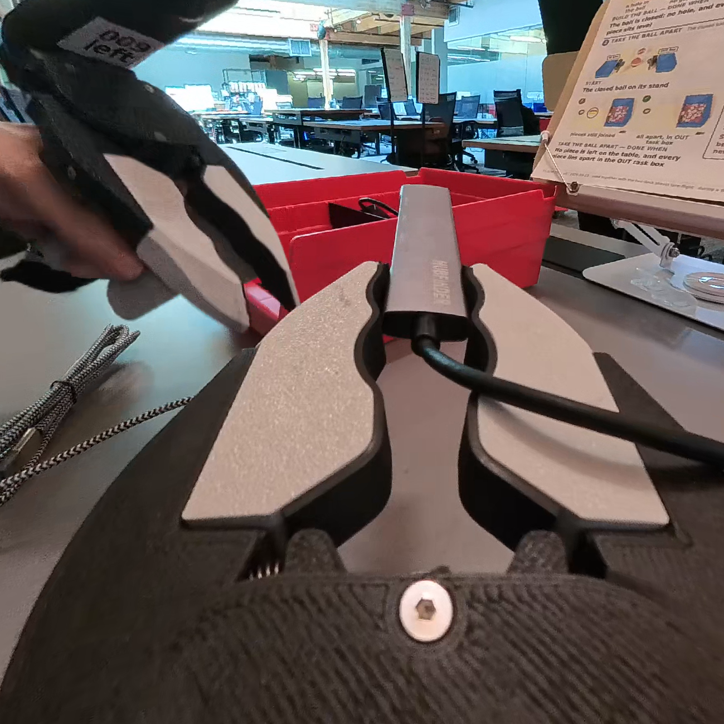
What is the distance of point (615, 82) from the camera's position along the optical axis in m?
0.350

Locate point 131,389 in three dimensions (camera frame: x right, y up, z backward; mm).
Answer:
(-148, -13, -334)

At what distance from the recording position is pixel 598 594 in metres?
0.052

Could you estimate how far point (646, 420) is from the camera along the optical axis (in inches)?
2.90

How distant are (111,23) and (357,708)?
0.260m

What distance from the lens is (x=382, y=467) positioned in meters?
0.080

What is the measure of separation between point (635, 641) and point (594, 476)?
23 millimetres

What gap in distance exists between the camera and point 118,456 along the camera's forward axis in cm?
27.6

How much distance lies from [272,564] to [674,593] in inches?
2.10

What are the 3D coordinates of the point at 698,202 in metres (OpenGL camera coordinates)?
(0.248, 0.116, -0.280)

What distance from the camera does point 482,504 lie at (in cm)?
7.7

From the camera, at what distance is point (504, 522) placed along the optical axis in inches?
2.93

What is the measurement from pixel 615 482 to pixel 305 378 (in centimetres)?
5.6

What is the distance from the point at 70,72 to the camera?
8.07 inches

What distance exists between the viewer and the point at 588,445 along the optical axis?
72 millimetres

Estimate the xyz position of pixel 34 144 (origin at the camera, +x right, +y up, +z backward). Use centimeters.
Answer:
(-14.7, 10.3, -21.9)

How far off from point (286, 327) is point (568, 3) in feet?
6.976
